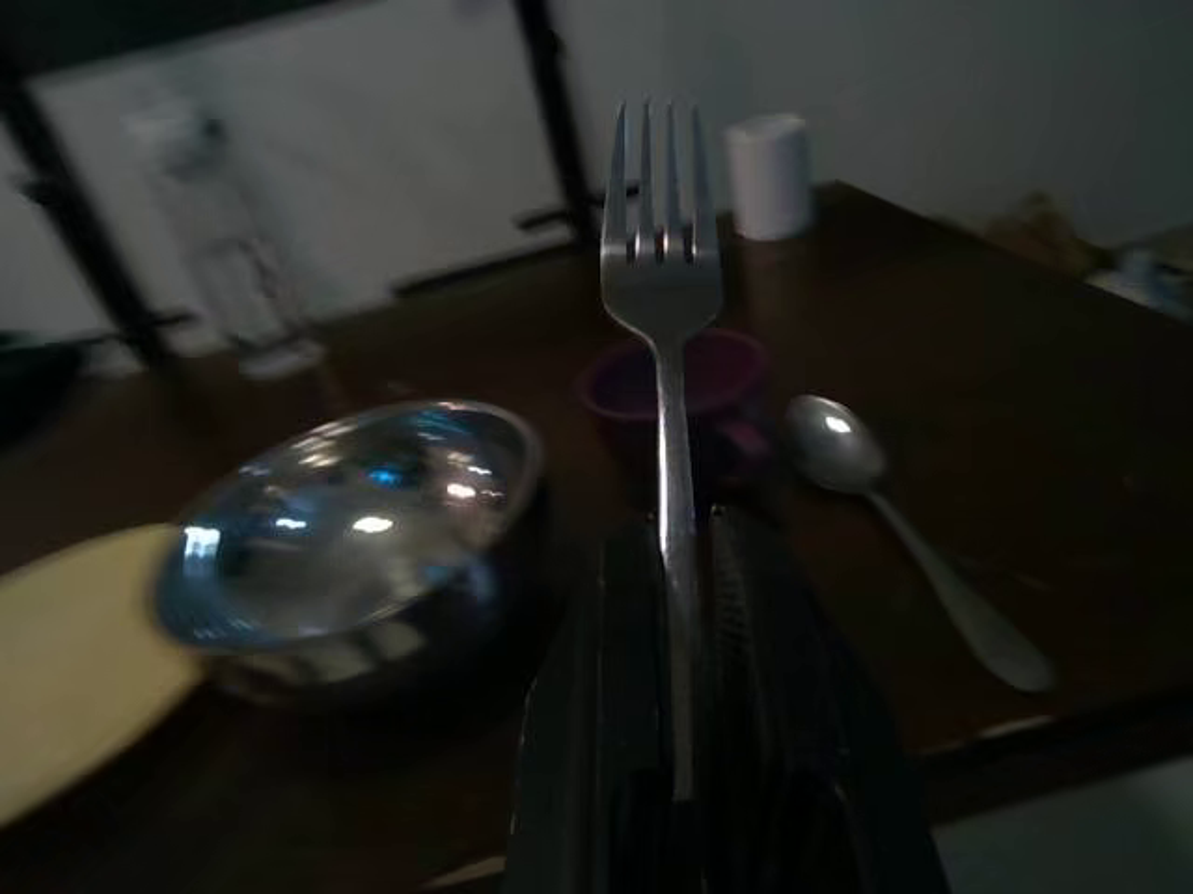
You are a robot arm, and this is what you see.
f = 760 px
If two balls were rolled at equal speed straight from the camera, one to the fork seen at x=660, y=284 and one to the spoon seen at x=839, y=455, which object would be hit later, the fork seen at x=660, y=284 or the spoon seen at x=839, y=455?
the spoon
To give the fork seen at x=660, y=284 more sideways clearance from the spoon seen at x=839, y=455, which way should the fork seen at x=660, y=284 be slid in the image, right or left?
left
Making a two-panel strip of the spoon seen at x=839, y=455 and the fork seen at x=660, y=284 arranged as they are in the photo, which panel goes on the left, the spoon seen at x=839, y=455 or the fork seen at x=660, y=284?
the fork
